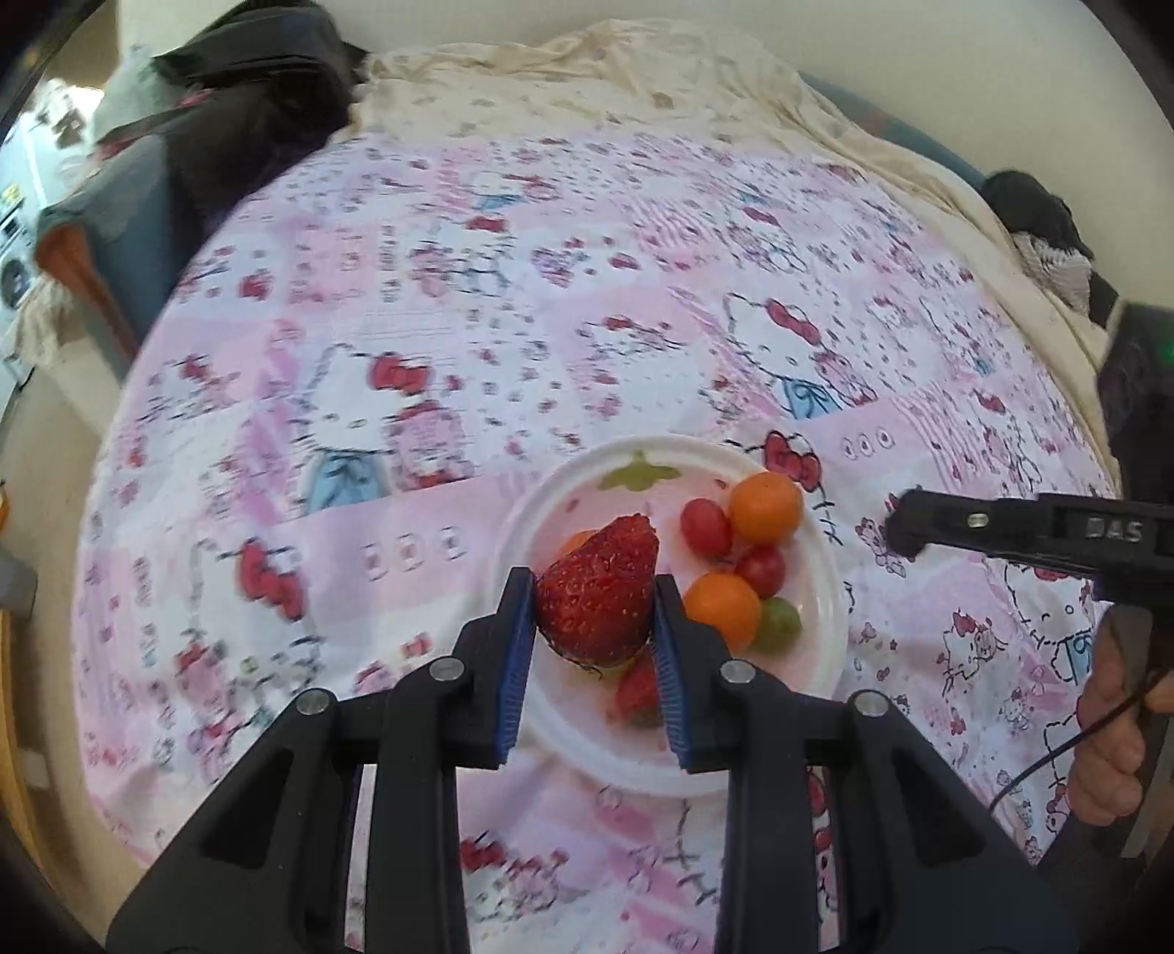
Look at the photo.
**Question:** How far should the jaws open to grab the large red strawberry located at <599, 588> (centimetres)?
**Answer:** Around 2.9 centimetres, I'd say.

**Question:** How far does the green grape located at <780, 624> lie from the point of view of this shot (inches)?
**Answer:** 8.4 inches.

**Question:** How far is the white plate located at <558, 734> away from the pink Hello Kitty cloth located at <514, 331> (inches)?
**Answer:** Roughly 10.4 inches in a straight line.

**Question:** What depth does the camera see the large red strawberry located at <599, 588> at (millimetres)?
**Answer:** It's 103 millimetres away.

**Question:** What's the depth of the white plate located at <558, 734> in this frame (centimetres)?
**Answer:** The depth is 17.6 centimetres.

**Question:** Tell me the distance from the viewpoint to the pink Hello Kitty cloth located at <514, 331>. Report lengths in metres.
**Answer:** 0.317 metres or so.

